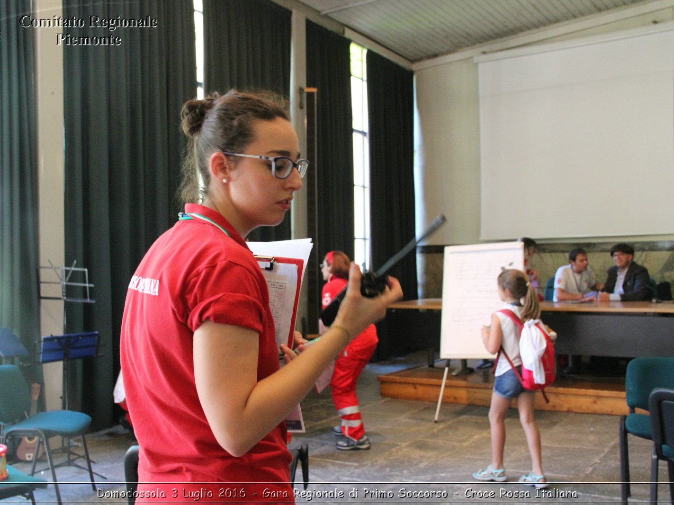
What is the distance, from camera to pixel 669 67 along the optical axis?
796cm

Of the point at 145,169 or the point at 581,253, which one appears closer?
the point at 145,169

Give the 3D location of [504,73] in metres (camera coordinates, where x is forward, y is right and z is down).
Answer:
(9.22, 2.51, -2.70)

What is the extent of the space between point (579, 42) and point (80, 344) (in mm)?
7629

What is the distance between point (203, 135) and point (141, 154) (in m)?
4.59

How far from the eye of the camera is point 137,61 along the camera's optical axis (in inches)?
217

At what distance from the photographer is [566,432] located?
4881mm

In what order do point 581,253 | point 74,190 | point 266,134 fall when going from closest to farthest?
point 266,134, point 74,190, point 581,253

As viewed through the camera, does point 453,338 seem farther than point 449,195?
No

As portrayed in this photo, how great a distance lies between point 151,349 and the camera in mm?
1043

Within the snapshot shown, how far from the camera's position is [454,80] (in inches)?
387

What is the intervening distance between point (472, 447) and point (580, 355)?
3.20m

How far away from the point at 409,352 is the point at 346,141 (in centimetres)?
340

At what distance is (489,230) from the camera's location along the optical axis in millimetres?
9435

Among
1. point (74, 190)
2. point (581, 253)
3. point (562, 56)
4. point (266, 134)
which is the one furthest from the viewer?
point (562, 56)

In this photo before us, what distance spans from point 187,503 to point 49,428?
2860 millimetres

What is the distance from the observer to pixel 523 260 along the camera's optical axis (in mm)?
5276

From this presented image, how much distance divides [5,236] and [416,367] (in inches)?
190

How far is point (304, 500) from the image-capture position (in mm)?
3604

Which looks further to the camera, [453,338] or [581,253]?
[581,253]

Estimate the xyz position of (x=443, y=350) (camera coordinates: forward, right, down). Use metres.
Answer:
(5.61, 0.97, 0.90)

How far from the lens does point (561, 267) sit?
7.32m

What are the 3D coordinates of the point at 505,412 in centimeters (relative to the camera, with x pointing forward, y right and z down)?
(374, 103, 97)
